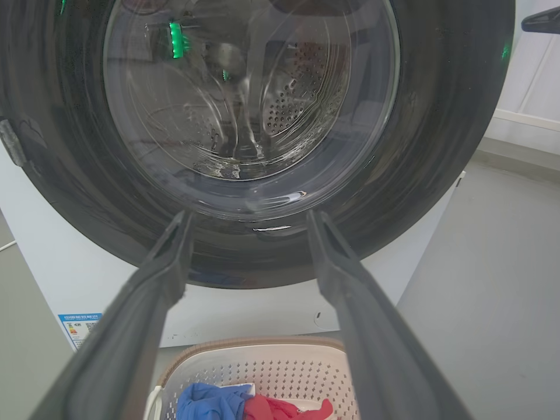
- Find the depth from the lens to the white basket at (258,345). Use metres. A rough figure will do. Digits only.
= 0.44
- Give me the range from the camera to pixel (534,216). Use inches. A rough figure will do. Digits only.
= 44
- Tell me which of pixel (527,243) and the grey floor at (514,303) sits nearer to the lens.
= grey floor at (514,303)
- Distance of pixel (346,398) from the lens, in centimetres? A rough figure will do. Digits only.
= 45
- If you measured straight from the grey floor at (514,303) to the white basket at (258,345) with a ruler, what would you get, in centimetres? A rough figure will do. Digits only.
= 70
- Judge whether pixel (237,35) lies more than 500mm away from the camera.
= no
